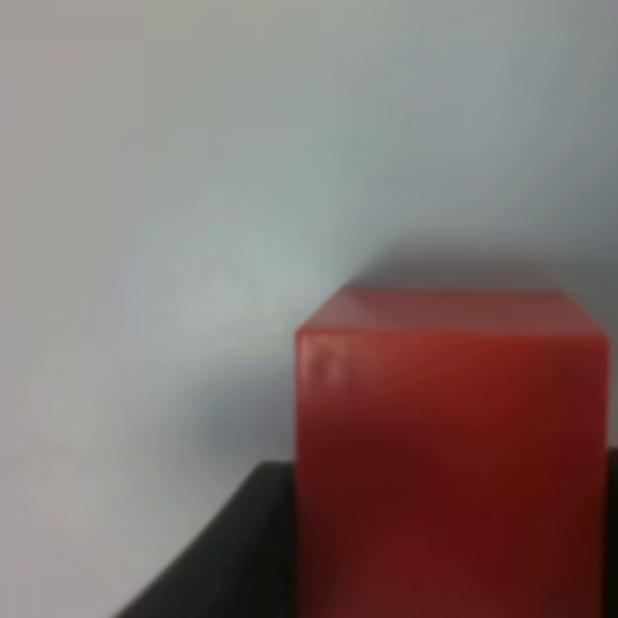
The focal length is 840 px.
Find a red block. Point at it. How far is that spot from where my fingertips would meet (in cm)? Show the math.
Where the fingertips would meet: pixel (426, 497), depth ≈ 12.0 cm
Red block: pixel (451, 409), depth ≈ 10.6 cm
Ahead = object depth - fingertip depth = 10.6 - 12.0 = -1.4 cm
Right of the fingertips ≈ 0.3 cm
Down from the fingertips ≈ -1.4 cm
Straight-line distance = √(ahead² + right² + down²) = √((-1.4)² + 0.3² + (-1.4)²) = 2.0 cm
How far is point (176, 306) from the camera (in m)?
0.14
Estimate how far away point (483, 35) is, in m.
0.14
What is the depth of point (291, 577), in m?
0.11
